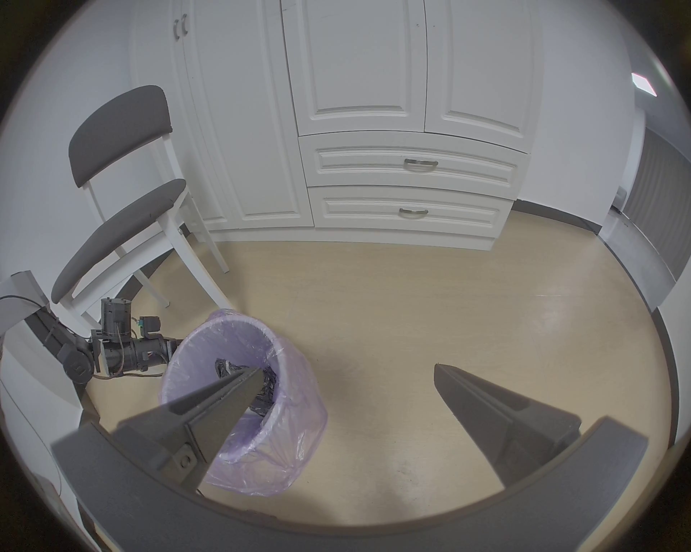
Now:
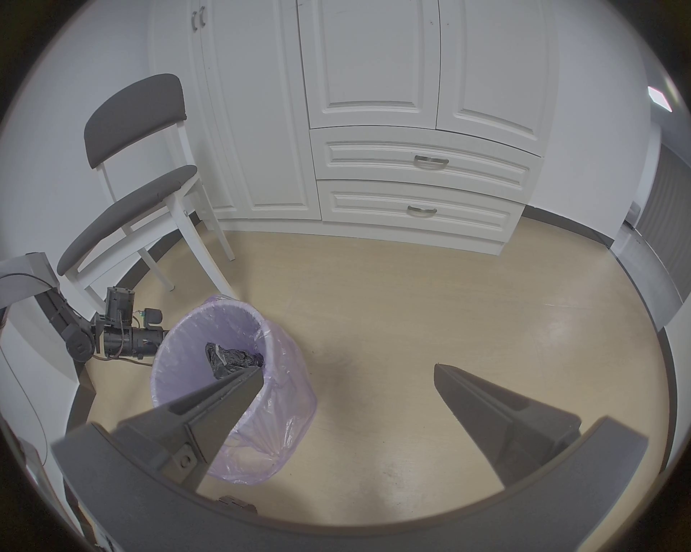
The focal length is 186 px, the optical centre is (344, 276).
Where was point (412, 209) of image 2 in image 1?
[404, 211]
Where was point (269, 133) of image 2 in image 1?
[257, 142]
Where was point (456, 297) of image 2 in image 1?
[452, 295]
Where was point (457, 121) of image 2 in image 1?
[445, 123]
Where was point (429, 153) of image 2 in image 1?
[418, 156]
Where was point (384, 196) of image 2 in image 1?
[375, 200]
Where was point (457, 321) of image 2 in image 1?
[455, 319]
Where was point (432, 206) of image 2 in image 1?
[423, 208]
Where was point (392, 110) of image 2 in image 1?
[380, 115]
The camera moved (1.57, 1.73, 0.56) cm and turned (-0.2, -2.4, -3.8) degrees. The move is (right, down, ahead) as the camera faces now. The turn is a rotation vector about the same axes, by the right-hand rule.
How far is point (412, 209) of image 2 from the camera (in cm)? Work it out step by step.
In image 1: (404, 211)
Lens distortion: small
Without the rotation = (404, 211) rotated by (0.2, 2.4, 3.8) degrees = (417, 214)
Parallax in x = 417 − 412 = 5 px, too small to triangulate
Depth by eye ≈ 64.1 cm
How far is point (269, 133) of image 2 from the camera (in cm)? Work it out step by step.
In image 1: (257, 142)
Lens distortion: too large to triangulate
Depth by eye ≈ 53.7 cm
